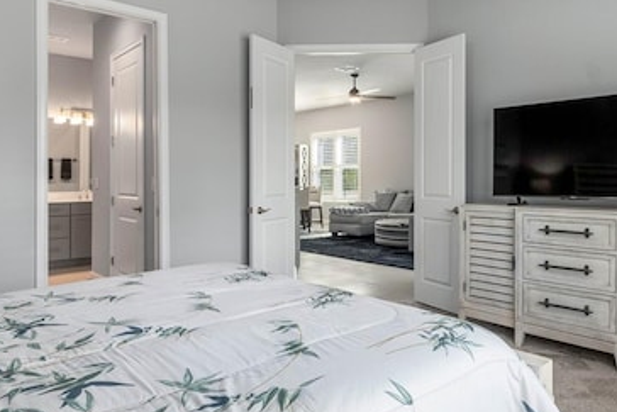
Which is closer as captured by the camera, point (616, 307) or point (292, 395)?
point (292, 395)

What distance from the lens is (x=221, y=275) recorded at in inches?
92.0

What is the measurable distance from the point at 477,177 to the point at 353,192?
7.12m

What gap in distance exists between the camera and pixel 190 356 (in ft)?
4.30

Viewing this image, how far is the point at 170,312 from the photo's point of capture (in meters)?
1.74

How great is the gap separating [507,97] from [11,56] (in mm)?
3489

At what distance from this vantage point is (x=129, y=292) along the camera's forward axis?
2.05 metres

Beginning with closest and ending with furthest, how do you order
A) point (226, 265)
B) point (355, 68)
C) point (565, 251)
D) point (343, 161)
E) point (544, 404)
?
point (544, 404)
point (226, 265)
point (565, 251)
point (355, 68)
point (343, 161)

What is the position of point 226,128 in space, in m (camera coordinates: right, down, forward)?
(-0.66, -0.64, 4.10)

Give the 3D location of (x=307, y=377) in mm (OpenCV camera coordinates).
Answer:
(0, 392, 1155)

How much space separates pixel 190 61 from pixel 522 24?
2.59 m

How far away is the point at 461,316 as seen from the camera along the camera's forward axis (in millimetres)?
3743

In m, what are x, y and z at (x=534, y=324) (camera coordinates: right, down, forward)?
(1.49, 0.78, 3.23)

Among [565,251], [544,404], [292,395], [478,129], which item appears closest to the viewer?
[292,395]

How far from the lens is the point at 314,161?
1193 centimetres

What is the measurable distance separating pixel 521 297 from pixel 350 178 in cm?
812

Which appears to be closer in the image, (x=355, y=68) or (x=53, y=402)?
(x=53, y=402)

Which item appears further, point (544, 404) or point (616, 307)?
point (616, 307)

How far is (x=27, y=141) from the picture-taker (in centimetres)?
317

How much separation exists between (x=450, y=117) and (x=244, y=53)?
1.79 meters

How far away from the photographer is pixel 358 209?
938 centimetres

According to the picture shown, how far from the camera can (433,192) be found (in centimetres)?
422

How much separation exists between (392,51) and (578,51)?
160 centimetres
